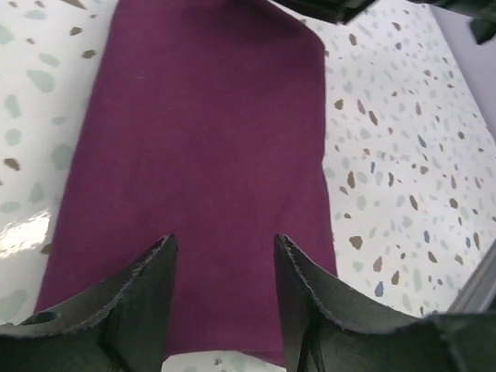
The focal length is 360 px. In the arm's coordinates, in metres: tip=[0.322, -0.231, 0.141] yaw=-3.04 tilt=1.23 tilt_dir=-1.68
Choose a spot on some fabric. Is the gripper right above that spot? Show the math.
Fabric: pixel (208, 156)
Spot straight below the gripper: (137, 267)
Gap right in the image ~ 0.024 m
Gap up in the image ~ 0.068 m
Image right, in the arm's axes = (cos(yaw), sin(yaw)) = (cos(-3.04), sin(-3.04)) = (-0.995, -0.101)
Image up, in the arm's axes = (-sin(yaw), cos(yaw)) = (0.101, -0.995)
Move = gap right * image right + gap up * image up = 0.024 * (-0.995, -0.101) + 0.068 * (0.101, -0.995) = (-0.017, -0.070) m
New position = tip + move = (0.322, -0.231) + (-0.017, -0.070) = (0.305, -0.301) m
Length of the move = sqrt((-0.017)**2 + (-0.070)**2) = 0.072 m
Lined up (within 0.02 m)? 0.072 >= 0.02, so no
